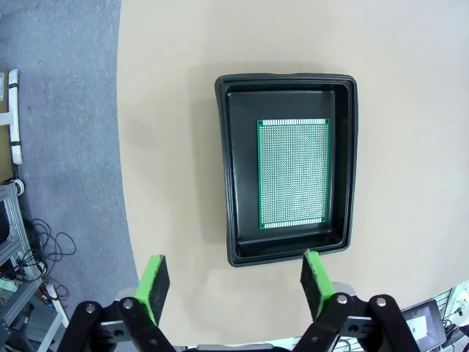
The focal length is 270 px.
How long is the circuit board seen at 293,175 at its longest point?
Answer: about 12.0 centimetres
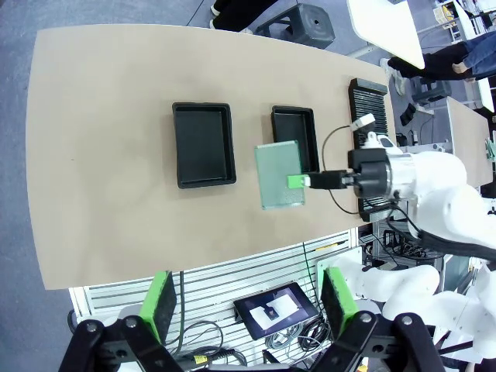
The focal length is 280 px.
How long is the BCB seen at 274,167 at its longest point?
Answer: about 12.0 centimetres
